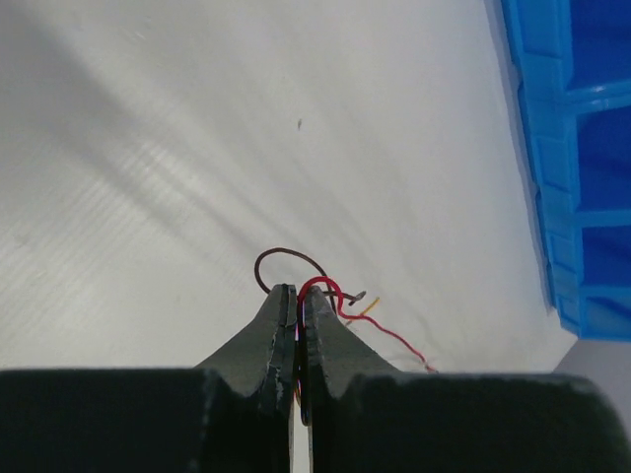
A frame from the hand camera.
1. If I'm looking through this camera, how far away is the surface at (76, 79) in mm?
199
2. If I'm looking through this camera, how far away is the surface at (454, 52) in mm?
332
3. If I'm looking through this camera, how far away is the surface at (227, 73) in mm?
239
